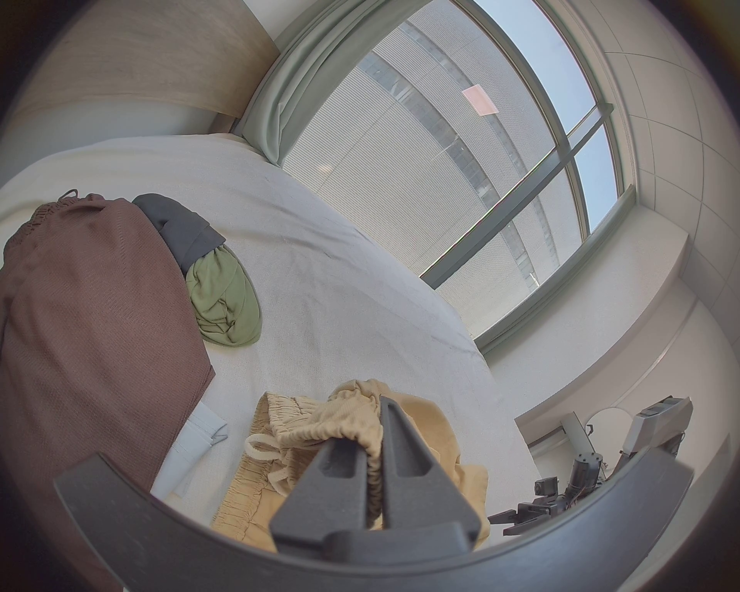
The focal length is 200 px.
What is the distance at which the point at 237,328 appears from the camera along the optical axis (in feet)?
0.687

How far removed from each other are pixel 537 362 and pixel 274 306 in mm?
2156

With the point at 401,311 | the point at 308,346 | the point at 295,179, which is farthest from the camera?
the point at 295,179

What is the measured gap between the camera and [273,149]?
0.777m

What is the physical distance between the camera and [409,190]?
46.07 inches

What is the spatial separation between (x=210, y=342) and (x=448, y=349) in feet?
2.577

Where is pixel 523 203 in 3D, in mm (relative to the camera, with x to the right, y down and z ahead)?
(1116, -674, 1134)

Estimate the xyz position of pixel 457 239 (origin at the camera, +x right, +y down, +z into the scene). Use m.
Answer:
(0.679, -0.440, 1.431)

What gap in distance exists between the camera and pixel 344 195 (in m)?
1.135

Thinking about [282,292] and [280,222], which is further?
[280,222]

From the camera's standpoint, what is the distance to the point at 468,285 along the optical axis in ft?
5.184

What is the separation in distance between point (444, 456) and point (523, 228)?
1749 millimetres

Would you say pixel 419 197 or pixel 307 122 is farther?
pixel 419 197

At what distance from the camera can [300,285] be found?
0.386m

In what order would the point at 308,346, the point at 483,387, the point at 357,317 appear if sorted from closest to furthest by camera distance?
the point at 308,346 → the point at 357,317 → the point at 483,387

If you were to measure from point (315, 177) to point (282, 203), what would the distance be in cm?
60.7

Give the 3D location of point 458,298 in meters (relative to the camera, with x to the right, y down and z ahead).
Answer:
(0.778, 0.013, 1.651)

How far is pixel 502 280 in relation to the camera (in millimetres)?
1593

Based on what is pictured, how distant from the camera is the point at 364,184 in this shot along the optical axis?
43.81 inches

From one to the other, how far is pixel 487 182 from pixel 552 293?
1283mm

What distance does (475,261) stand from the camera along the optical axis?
1.445m

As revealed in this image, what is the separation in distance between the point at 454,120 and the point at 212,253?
1.436 metres

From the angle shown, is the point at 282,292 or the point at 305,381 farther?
the point at 282,292
